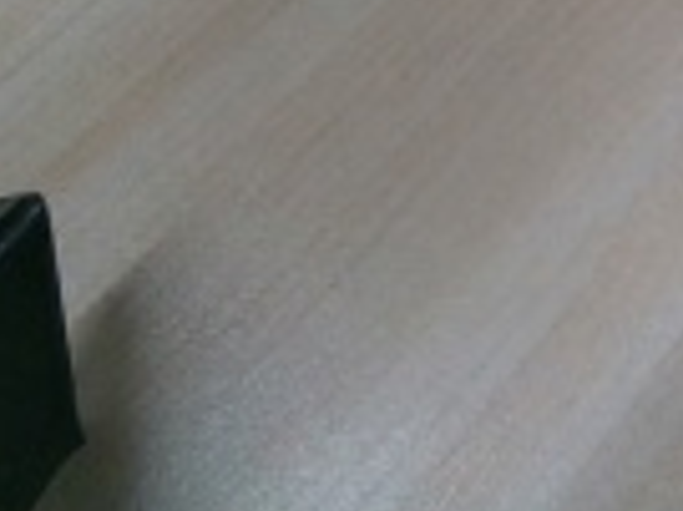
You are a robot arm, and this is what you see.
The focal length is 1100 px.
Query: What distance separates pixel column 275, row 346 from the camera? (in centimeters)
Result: 10.3
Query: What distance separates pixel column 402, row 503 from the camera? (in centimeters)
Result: 9.6
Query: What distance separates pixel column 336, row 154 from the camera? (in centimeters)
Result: 11.0
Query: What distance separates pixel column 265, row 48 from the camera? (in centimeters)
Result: 11.5
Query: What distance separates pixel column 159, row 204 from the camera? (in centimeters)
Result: 11.0
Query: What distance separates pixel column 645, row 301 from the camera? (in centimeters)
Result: 10.0
